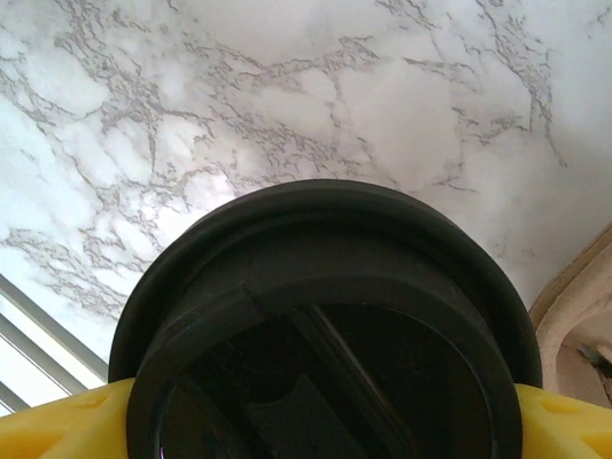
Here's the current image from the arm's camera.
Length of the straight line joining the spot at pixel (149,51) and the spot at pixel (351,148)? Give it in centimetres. Estimated: 9.7 cm.
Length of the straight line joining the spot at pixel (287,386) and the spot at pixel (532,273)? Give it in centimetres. Estimated: 15.4 cm.
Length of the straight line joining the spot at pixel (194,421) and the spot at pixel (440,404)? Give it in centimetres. Estimated: 4.2 cm.
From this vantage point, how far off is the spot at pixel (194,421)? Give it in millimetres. Somewhere near 78 mm.
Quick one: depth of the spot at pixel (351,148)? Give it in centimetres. Around 19.2 cm.
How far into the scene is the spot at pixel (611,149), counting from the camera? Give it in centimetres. 18.0 cm or so.
